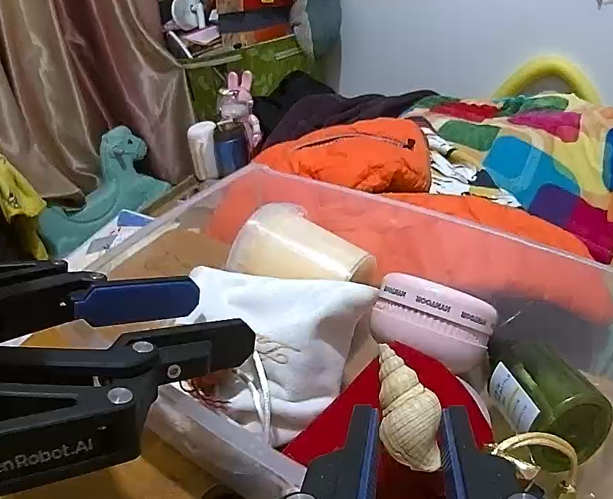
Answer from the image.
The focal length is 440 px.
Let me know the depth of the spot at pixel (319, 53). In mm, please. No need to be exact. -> Somewhere near 1687 millimetres.
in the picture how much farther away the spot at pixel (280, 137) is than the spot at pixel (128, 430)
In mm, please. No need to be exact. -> Approximately 891 millimetres.
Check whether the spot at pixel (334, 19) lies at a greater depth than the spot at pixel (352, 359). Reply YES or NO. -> YES
